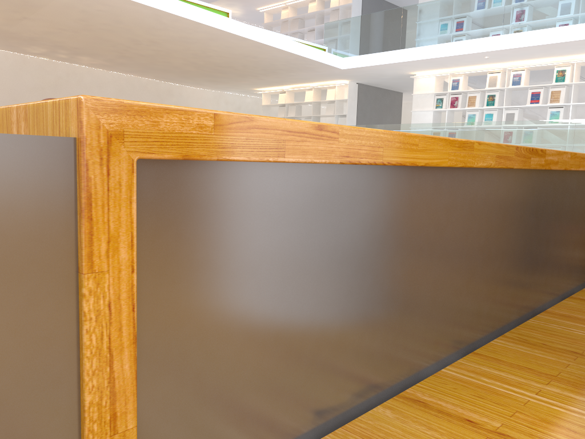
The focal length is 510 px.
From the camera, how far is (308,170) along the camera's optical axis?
24.2 inches

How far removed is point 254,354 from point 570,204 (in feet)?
3.87

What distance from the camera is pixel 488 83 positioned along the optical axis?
9140 mm

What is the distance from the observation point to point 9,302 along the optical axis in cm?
39

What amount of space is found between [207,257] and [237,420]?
0.20m

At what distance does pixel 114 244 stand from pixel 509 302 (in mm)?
977

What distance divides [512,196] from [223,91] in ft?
43.8

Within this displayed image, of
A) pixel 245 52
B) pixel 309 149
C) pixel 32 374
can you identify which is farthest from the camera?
pixel 245 52

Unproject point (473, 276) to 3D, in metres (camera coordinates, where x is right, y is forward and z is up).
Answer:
(0.36, 0.99, -0.11)

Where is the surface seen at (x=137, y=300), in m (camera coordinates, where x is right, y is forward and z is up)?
(-0.14, 0.47, -0.07)

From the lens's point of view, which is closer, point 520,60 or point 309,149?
point 309,149

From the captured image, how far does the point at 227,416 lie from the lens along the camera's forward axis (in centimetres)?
56

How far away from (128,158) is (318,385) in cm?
40

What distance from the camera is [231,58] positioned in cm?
981

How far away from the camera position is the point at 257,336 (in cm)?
58

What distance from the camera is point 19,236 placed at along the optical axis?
0.39 meters

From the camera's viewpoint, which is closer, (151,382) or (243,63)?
(151,382)

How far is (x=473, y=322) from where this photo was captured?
102cm

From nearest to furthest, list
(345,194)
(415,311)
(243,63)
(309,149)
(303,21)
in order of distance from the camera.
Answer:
1. (309,149)
2. (345,194)
3. (415,311)
4. (243,63)
5. (303,21)

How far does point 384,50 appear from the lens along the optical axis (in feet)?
30.6

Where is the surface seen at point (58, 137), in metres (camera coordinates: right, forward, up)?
(-0.18, 0.40, 0.06)

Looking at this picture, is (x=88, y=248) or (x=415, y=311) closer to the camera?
(x=88, y=248)

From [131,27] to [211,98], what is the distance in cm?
537
